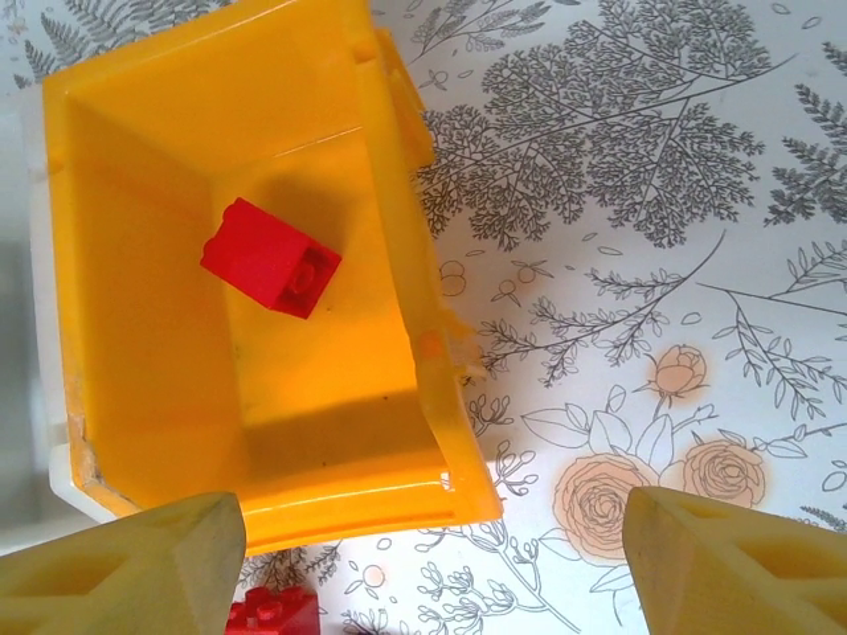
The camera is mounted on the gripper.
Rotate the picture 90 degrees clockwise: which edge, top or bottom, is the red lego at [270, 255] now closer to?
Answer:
top
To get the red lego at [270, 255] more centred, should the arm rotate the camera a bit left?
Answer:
yes
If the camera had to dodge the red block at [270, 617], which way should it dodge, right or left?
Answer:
right
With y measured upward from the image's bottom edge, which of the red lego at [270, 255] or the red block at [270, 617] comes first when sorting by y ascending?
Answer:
the red block
